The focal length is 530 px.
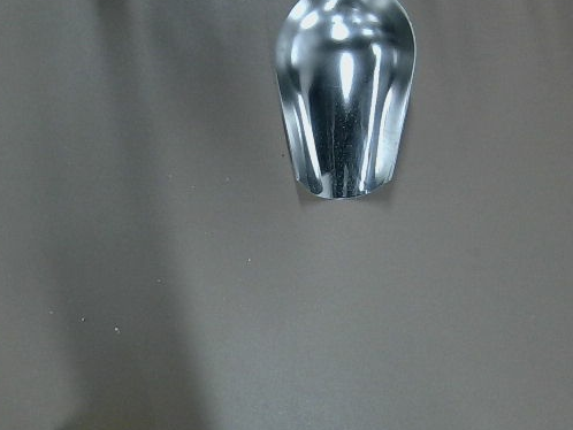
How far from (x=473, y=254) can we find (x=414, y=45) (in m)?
0.160

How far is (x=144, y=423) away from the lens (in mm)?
396

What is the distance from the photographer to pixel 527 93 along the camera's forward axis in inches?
16.33

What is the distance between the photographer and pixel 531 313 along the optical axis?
1.348 feet

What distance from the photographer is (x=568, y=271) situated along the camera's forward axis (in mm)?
413

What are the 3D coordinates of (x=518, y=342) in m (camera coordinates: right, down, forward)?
(0.176, 0.097, 0.410)

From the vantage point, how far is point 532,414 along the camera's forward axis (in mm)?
409

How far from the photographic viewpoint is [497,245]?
41.1 centimetres

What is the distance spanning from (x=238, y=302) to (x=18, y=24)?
10.67 inches

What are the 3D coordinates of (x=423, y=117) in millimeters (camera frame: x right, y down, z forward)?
(104, -74, 411)

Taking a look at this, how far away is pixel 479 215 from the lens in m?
0.411

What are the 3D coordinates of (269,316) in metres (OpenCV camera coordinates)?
(-0.013, 0.078, 0.403)

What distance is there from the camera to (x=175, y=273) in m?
0.400

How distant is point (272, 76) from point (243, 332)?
0.197 meters

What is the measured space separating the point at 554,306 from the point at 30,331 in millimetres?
399

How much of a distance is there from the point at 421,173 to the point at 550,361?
0.174 meters

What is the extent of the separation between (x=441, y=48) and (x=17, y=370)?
40.5 cm

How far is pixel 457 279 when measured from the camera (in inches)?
16.10
